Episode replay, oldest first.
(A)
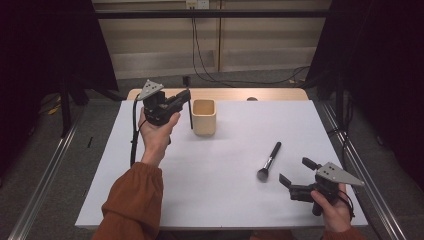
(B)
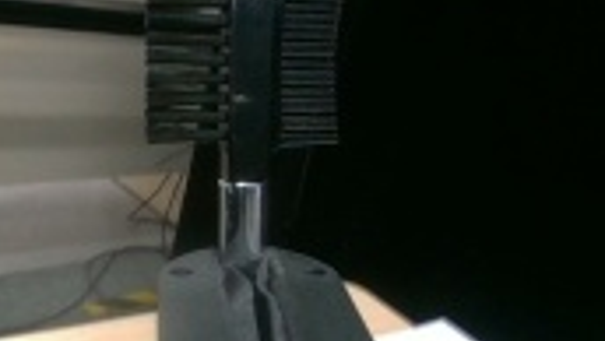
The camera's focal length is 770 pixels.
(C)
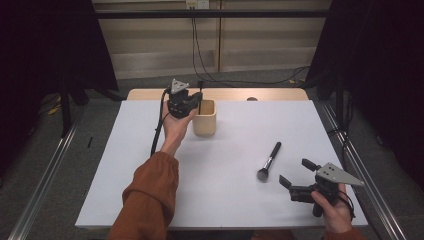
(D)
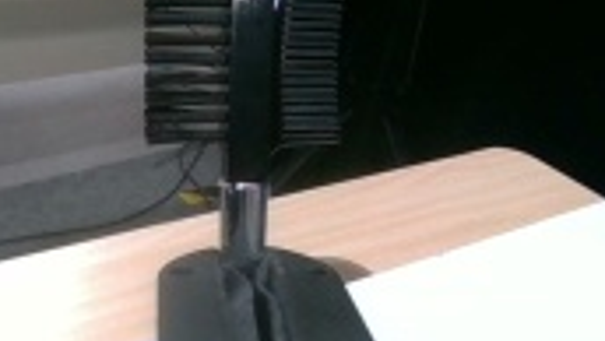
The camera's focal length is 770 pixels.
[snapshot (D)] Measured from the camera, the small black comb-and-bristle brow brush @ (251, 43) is 0.1 metres away.
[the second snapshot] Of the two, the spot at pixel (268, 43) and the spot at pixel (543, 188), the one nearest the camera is the spot at pixel (268, 43).
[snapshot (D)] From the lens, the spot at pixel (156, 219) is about 1.6 metres away.
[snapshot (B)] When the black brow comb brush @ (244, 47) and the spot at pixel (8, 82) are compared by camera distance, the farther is the spot at pixel (8, 82).
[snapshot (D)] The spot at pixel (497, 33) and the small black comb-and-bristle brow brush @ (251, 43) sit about 1.2 metres from each other.
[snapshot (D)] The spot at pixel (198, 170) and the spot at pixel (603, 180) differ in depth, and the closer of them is the spot at pixel (603, 180).
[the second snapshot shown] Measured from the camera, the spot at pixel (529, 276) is 1.3 metres away.
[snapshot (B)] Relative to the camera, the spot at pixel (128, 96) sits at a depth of 1.7 metres.
